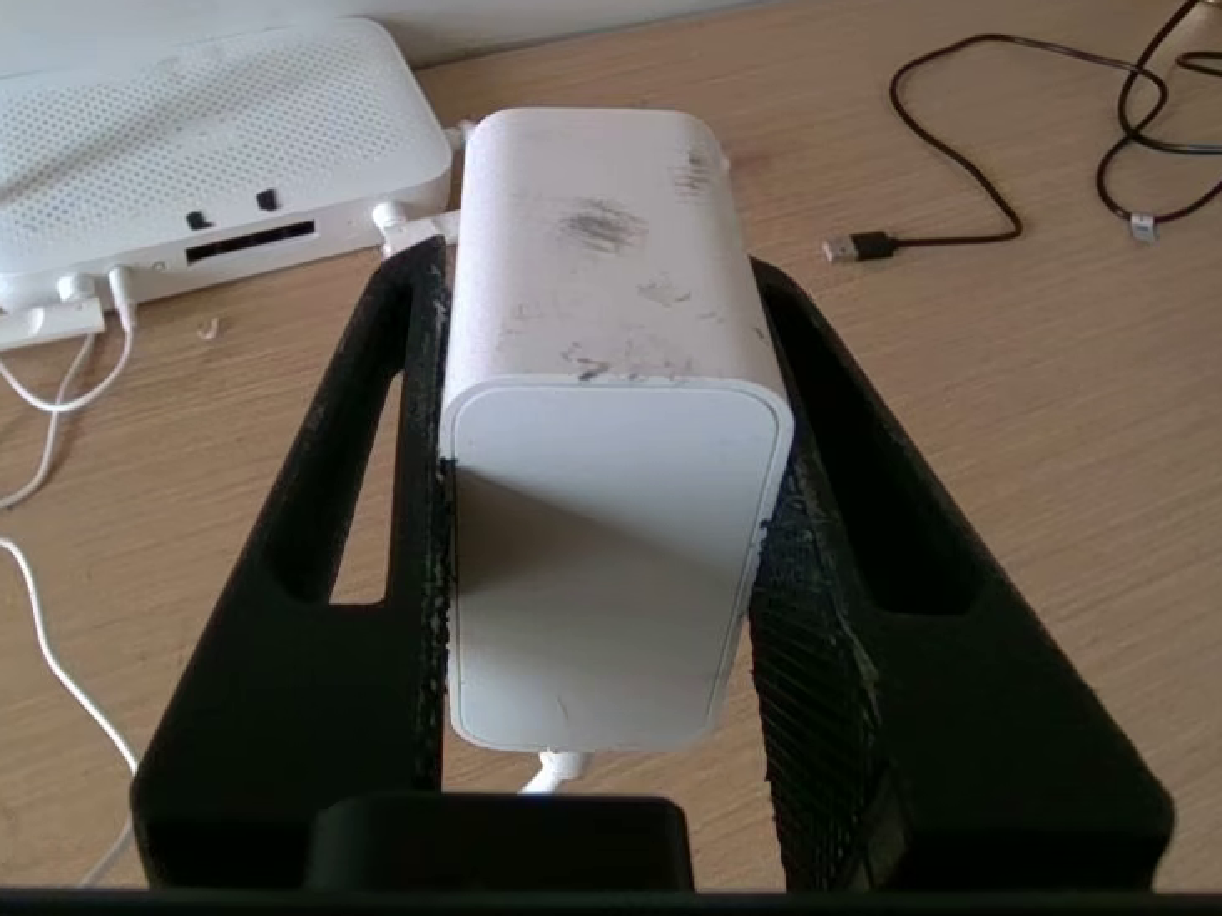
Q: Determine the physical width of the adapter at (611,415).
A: Approximately 30 mm.
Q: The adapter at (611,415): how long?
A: It's about 72 mm long.
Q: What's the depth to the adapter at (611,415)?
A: Somewhere near 91 mm.
